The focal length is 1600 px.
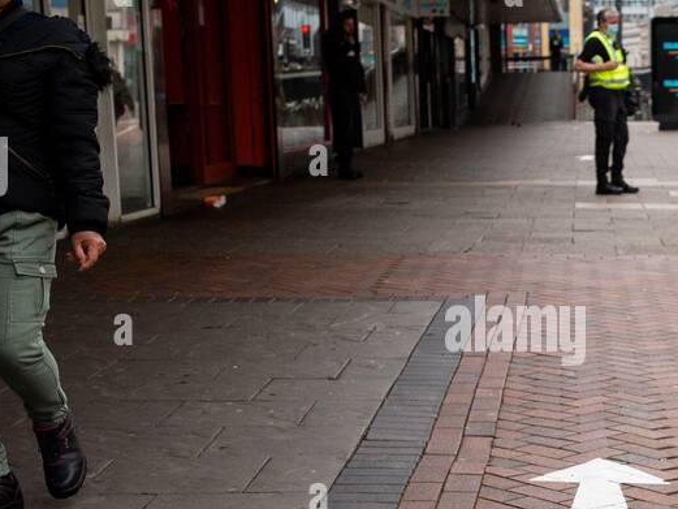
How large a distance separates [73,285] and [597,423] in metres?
5.15

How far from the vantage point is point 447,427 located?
6.44 metres

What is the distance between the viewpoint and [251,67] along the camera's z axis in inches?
847

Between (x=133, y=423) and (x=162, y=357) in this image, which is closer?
(x=133, y=423)

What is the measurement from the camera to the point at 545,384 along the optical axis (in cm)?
728

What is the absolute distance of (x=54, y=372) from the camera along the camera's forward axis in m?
5.39

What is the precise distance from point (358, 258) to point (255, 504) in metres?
6.70

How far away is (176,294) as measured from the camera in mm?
10298

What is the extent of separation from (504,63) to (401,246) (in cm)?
6806

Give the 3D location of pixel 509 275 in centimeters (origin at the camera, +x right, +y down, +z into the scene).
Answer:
(113, 13, 1066)

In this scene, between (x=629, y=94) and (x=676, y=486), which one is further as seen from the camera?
(x=629, y=94)

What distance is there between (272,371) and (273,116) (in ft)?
46.8

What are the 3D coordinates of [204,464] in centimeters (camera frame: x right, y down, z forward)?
(-49, 77, 593)

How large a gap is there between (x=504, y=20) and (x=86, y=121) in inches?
2411

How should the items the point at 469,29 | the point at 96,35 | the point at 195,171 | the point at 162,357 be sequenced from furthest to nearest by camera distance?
the point at 469,29 > the point at 195,171 > the point at 96,35 > the point at 162,357

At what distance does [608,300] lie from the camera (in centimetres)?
960

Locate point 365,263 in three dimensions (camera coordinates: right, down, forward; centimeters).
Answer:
(19, 7, 1164)

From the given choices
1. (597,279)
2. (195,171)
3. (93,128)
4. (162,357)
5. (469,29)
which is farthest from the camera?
(469,29)

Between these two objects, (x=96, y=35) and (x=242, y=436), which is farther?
(x=96, y=35)

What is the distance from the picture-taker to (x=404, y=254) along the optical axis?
12103 millimetres

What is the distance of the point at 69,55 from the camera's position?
204 inches

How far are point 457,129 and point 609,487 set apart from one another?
3477 cm

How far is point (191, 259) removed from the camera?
12.3m
